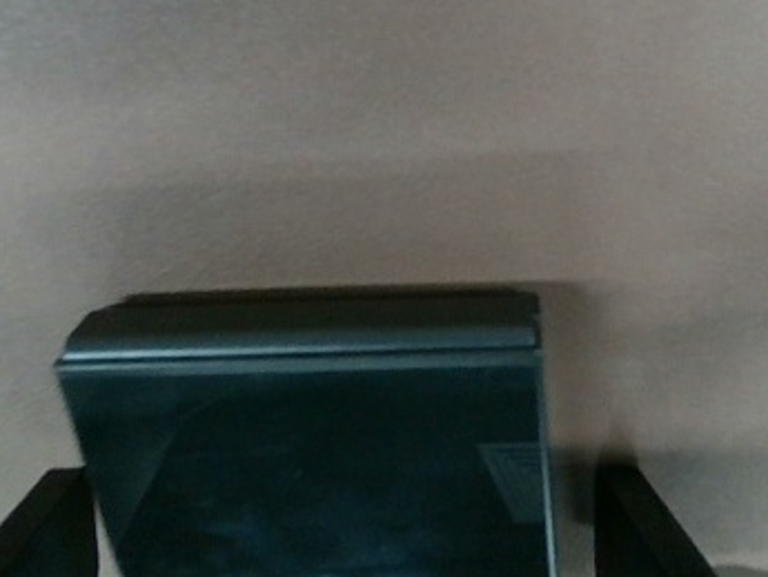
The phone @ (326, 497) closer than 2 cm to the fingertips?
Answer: No.
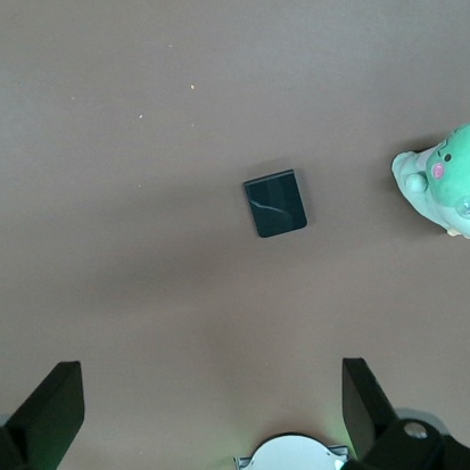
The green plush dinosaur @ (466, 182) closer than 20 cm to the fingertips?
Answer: No.
